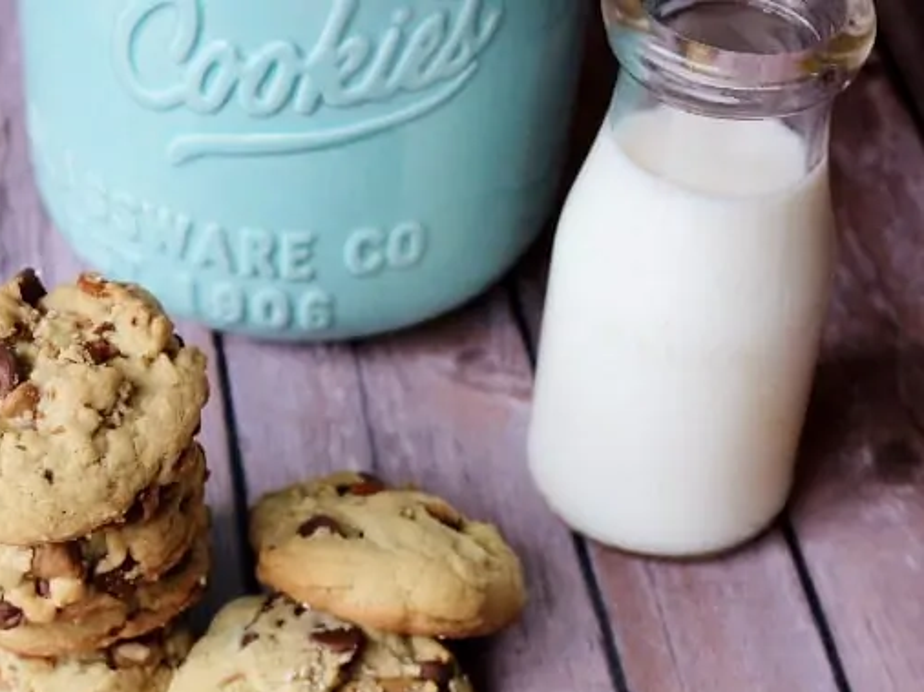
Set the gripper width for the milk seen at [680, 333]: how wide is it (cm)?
Around 6.0 cm, I'd say.
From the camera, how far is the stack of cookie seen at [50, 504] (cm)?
Close to 52.5 cm.
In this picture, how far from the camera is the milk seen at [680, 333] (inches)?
The camera is 23.1 in from the milk seen at [680, 333].
